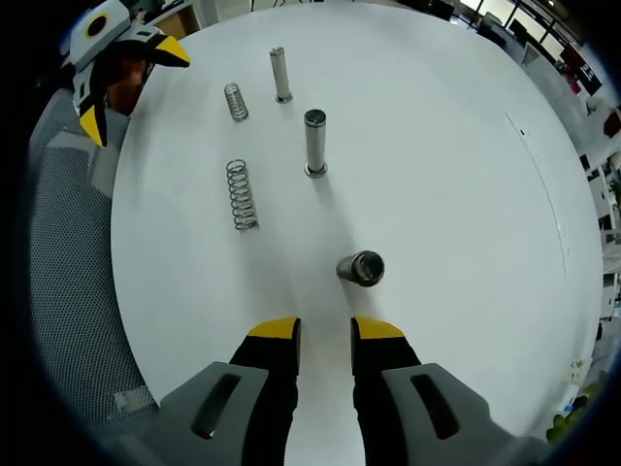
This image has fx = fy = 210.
[request] In this photo, does the spot at (463, 166) lie less than 8 centimetres from the point the shot was taken from? Write 1 for yes and 0 for no.
[reply] 0
[request] which one closer to camera, the spot at (417, 176) or the spot at (376, 78)?
[reply] The spot at (417, 176)
[request] From this vantage point, how far off is the spot at (328, 132)? In cm, please.
[reply] Approximately 15.8 centimetres
[request] Tell me the distance between the spot at (417, 176) and the spot at (385, 325). In cm, please.
[reply] Approximately 11.8 centimetres
[request] Based on this photo, what's the distance between the spot at (152, 141) and the spot at (463, 166)? In cm, please.
[reply] Approximately 32.9 centimetres
[request] Find the depth of the spot at (156, 217). In cm, please.
[reply] Approximately 14.1 centimetres
[request] distance from the spot at (376, 78) to the spot at (156, 217)? In cm, please.
[reply] Approximately 26.6 centimetres
[request] The spot at (385, 325) is less than 6.8 centimetres from camera, true? Write 1 for yes and 0 for no.
[reply] 0
